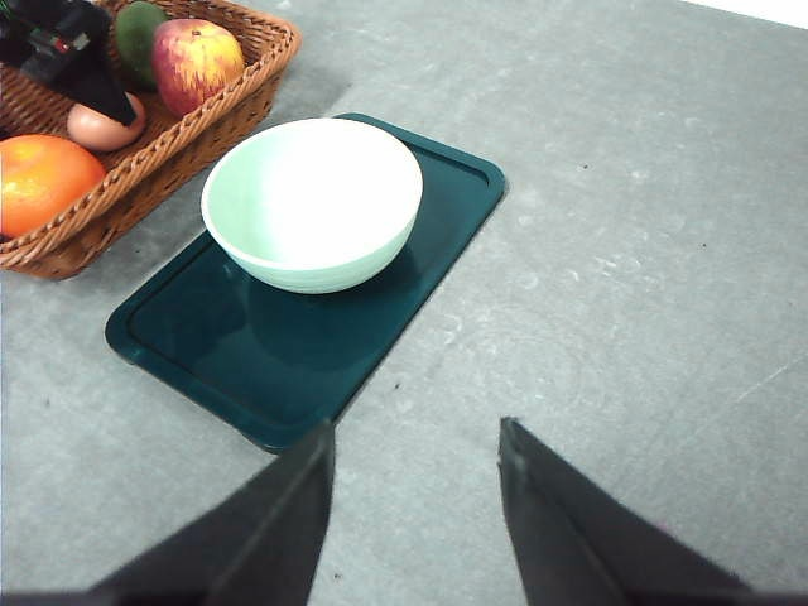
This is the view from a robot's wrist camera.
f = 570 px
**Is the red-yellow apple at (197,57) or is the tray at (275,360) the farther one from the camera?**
That would be the red-yellow apple.

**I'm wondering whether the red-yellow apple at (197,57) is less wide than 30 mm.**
No

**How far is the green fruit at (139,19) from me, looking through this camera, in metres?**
0.468 m, roughly.

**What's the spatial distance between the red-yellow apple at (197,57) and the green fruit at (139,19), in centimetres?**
It's about 9.9 cm.

